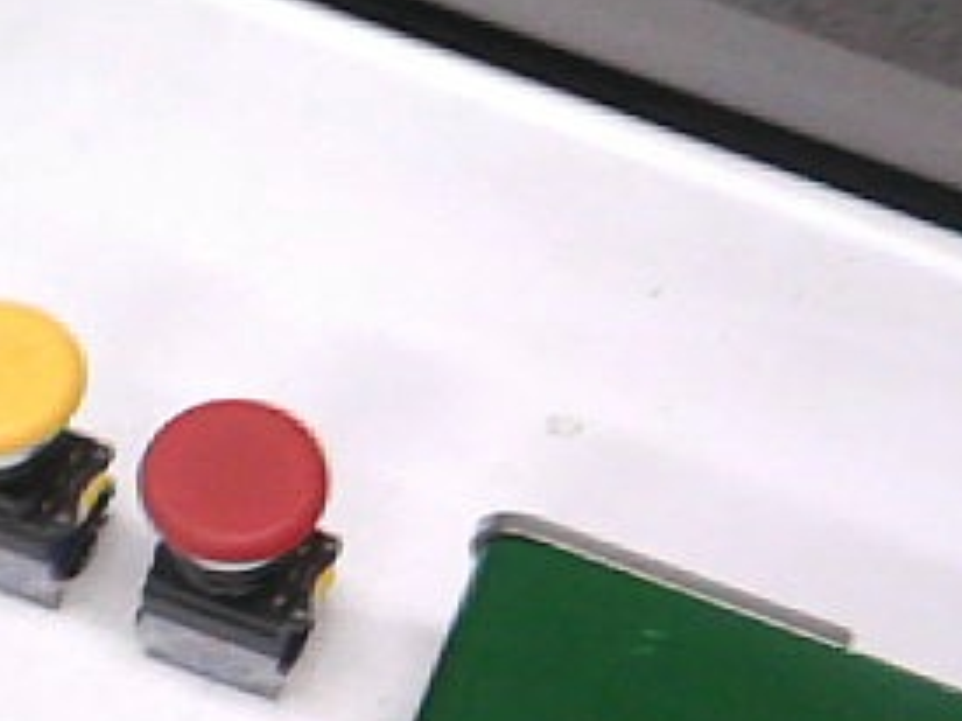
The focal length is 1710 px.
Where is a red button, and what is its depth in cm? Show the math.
Pixel: (232, 477)
Edge pixels: (141, 481), (327, 481)
Size in pixels = 327 - 141 = 186 px
Physical size ~ 3.7 cm
Depth = focal length * physical size / size in pixels = 1710 * 3.7 / 186 = 34.0 cm
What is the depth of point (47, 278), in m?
0.45
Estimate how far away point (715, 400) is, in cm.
46.8
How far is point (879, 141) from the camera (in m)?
0.51
